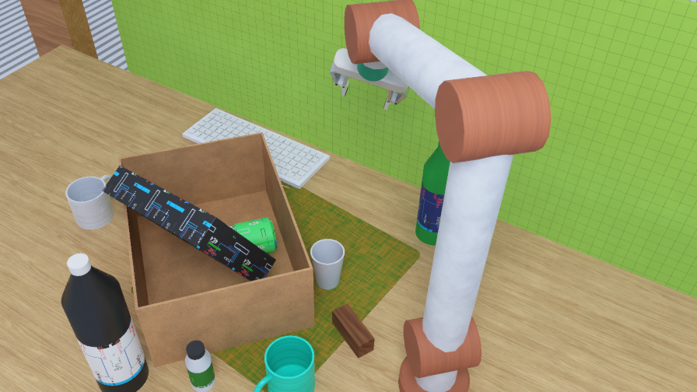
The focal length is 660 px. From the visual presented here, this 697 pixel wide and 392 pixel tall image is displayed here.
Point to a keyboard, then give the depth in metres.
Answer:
(282,148), 1.622 metres

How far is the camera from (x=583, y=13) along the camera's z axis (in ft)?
4.390

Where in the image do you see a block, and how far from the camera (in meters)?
(353, 330), 1.211 meters

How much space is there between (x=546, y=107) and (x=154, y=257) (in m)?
0.929

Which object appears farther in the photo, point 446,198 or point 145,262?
point 145,262

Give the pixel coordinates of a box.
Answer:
(190,224)

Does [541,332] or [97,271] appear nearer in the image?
[97,271]

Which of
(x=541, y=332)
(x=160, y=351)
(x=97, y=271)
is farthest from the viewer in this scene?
(x=541, y=332)

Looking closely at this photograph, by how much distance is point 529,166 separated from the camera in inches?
64.36

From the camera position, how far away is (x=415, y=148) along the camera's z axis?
5.896ft

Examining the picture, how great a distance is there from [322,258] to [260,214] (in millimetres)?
219

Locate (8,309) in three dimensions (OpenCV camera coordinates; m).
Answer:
(-0.657, 0.221, 1.278)

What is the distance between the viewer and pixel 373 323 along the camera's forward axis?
1272 millimetres

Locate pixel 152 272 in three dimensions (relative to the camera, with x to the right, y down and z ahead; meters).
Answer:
(-0.401, 0.156, 1.347)

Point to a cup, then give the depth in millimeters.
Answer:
(327,255), 1330 millimeters

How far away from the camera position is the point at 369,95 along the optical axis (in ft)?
5.810

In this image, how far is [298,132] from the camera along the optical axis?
6.598 feet

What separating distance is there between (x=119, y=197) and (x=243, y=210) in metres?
0.322

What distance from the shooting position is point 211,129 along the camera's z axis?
167.0 cm

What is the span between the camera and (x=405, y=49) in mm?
906

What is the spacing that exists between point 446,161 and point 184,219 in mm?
506
